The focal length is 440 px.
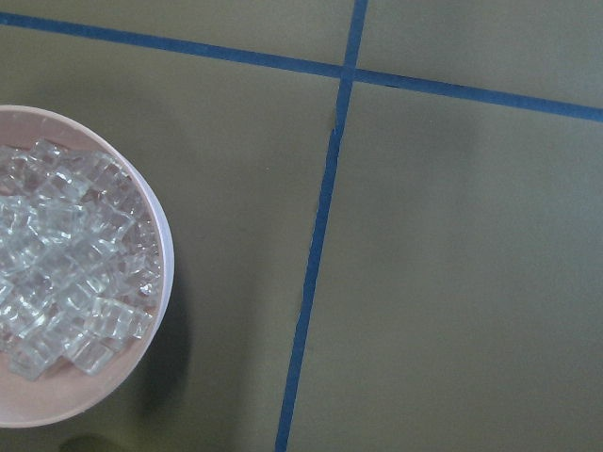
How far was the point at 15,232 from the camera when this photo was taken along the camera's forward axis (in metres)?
0.304

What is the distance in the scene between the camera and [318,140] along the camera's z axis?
355 millimetres

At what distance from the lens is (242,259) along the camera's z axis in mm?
361

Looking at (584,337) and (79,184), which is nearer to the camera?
(79,184)

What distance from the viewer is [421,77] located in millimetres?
350

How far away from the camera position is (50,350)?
1.017 ft

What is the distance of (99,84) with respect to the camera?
0.362 metres

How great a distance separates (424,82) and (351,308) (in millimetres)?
192

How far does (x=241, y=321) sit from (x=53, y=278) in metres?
0.143

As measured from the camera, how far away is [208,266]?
0.362 metres

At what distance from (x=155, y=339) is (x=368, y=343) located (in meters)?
0.178

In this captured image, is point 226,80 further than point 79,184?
Yes

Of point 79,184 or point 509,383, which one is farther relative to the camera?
point 509,383

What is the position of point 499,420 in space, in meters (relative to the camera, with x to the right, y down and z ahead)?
(0.161, 0.160, 0.355)

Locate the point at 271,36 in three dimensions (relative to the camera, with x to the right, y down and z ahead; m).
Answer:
(-0.025, -0.153, 0.354)

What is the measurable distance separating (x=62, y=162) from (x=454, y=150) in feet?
0.976

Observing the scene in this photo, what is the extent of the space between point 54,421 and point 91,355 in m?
0.048

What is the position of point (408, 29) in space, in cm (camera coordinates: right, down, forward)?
(8.5, -15.6, 34.9)

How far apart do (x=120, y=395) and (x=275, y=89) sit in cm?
28.7

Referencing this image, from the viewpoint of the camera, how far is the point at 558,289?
35.0 cm

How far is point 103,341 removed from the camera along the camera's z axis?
31.4 centimetres
